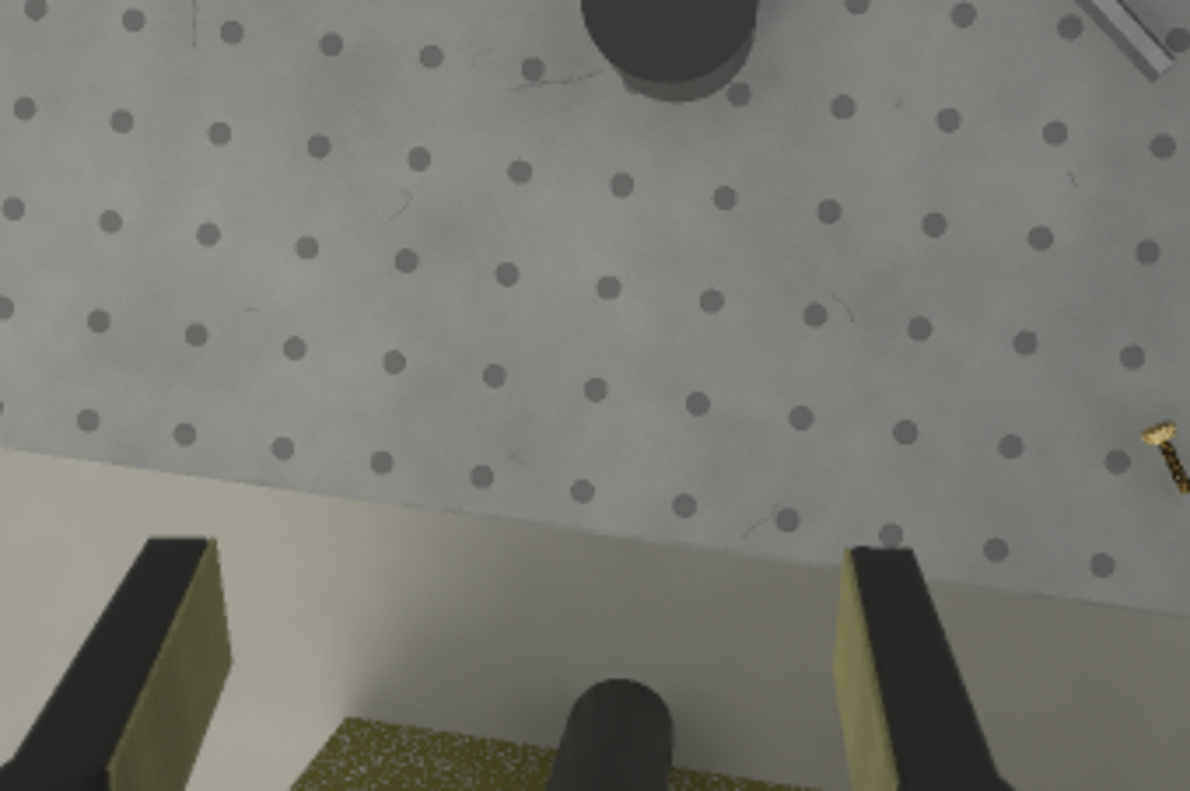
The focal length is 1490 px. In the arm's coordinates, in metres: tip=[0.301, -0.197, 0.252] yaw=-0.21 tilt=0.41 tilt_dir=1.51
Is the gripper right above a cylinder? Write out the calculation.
Cylinder: pixel (670, 1)
Where the gripper would land: (666, 352)
Gap right in the image ≈ 0.002 m
Gap up in the image ≈ 0.096 m
Image right, in the arm's axes = (cos(yaw), sin(yaw)) = (cos(-0.21), sin(-0.21)) = (0.978, -0.208)
Image up, in the arm's axes = (-sin(yaw), cos(yaw)) = (0.208, 0.978)
Move = gap right × image right + gap up × image up = 0.002 × (0.978, -0.208) + 0.096 × (0.208, 0.978) = (0.022, 0.093) m
Target = tip + move = (0.301, -0.197) + (0.022, 0.093) = (0.323, -0.104) m
Length of the move = √(0.022² + 0.093²) = 0.096 m
Lined up (within 0.02 m)? 0.096 ≥ 0.02, so no
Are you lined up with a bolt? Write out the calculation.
Bolt: pixel (1170, 456)
Where the gripper would land: (666, 352)
Gap right in the image ≈ 0.147 m
Gap up in the image ≈ -0.027 m
Image right, in the arm's axes = (cos(yaw), sin(yaw)) = (cos(-0.21), sin(-0.21)) = (0.978, -0.208)
Image up, in the arm's axes = (-sin(yaw), cos(yaw)) = (0.208, 0.978)
Move = gap right × image right + gap up × image up = 0.147 × (0.978, -0.208) + (-0.027) × (0.208, 0.978) = (0.138, -0.057) m
Target = tip + move = (0.301, -0.197) + (0.138, -0.057) = (0.439, -0.254) m
Length of the move = √(0.138² + (-0.057)²) = 0.149 m
Lined up (within 0.02 m)? 0.149 ≥ 0.02, so no
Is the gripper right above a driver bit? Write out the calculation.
Driver bit: pixel (1107, 12)
Where the gripper would land: (666, 352)
Gap right in the image ≈ 0.125 m
Gap up in the image ≈ 0.100 m
Image right, in the arm's axes = (cos(yaw), sin(yaw)) = (cos(-0.21), sin(-0.21)) = (0.978, -0.208)
Image up, in the arm's axes = (-sin(yaw), cos(yaw)) = (0.208, 0.978)
Move = gap right × image right + gap up × image up = 0.125 × (0.978, -0.208) + 0.100 × (0.208, 0.978) = (0.143, 0.072) m
Target = tip + move = (0.301, -0.197) + (0.143, 0.072) = (0.444, -0.125) m
Length of the move = √(0.143² + 0.072²) = 0.160 m
Lined up (within 0.02 m)? 0.160 ≥ 0.02, so no
